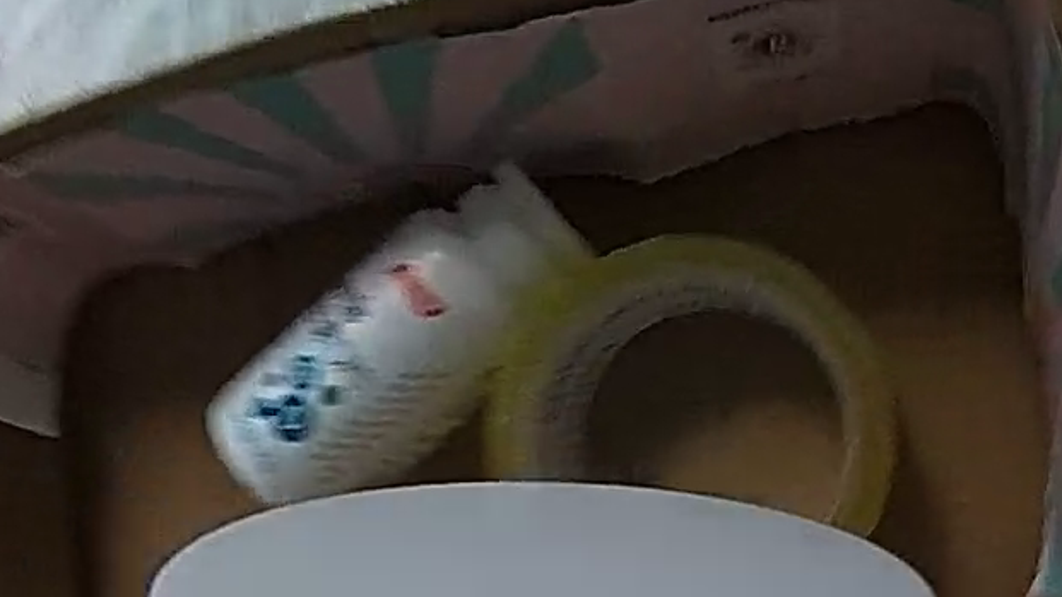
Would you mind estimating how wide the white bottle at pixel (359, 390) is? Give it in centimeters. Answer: 4.5 cm or so.
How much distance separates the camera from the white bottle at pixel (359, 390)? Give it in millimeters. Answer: 257 mm.
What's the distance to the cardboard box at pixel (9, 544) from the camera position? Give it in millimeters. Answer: Maybe 294 mm.
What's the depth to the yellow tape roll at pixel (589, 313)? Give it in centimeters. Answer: About 25.0 cm.
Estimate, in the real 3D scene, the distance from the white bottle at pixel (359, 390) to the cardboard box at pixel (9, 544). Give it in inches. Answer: Around 5.2 in.
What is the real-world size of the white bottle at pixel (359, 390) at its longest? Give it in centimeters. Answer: Best guess, 10.5 cm.
